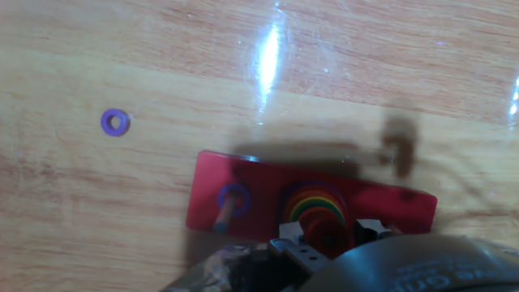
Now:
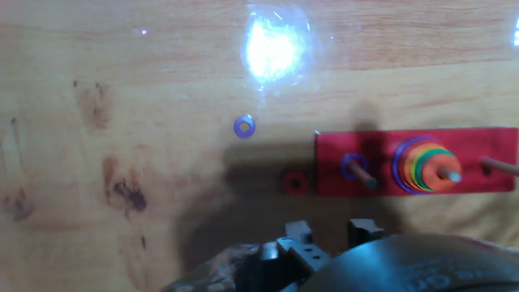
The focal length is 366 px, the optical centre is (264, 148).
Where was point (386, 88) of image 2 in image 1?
[292, 116]
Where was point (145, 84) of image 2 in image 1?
[10, 46]
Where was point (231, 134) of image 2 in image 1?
[98, 127]
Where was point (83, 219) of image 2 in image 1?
out of view
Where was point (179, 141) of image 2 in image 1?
[36, 122]
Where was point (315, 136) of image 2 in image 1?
[199, 153]
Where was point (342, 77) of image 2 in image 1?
[243, 91]
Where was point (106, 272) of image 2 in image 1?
out of view
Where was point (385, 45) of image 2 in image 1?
[300, 65]
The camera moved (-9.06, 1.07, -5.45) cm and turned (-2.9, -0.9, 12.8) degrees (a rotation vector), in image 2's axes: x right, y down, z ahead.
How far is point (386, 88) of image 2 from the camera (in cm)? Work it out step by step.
Same point in image 1: (292, 116)
Lens distortion: small
Corrected for the turn = (292, 116) rotated by (2.9, 0.9, -12.8) degrees = (288, 91)
Parallax in x = 288 - 386 = -98 px
Pixels from centre = 288 - 264 = 24 px
Depth = (focal length * move right - pixels from centre * move ahead) / parallax = (366 * (-9.06) - 24 * (-5.45)) / (-98) = (-3315.96 - (-130.8)) / (-98) = -3185.16 / (-98) = 32.5 cm
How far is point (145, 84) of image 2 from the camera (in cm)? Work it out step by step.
Same point in image 1: (10, 46)
Lens distortion: small
Corrected for the turn = (10, 46) rotated by (2.9, 0.9, -12.8) degrees = (-3, 86)
Parallax in x = -3 - 145 = -148 px
Pixels from centre = -3 - 264 = -267 px
Depth = (focal length * move right - pixels from centre * move ahead) / parallax = (366 * (-9.06) - (-267) * (-5.45)) / (-148) = (-3315.96 - 1455.15) / (-148) = -4771.11 / (-148) = 32.2 cm
